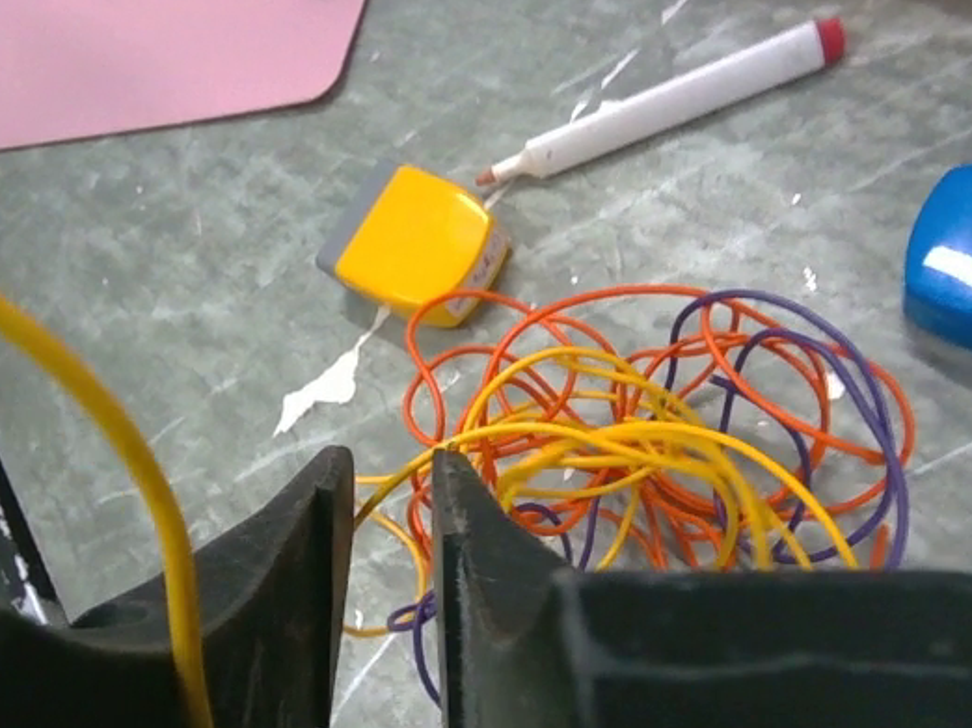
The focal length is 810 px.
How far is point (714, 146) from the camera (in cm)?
23.7
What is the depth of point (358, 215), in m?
0.261
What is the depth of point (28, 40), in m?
0.446
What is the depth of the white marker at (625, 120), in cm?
22.8
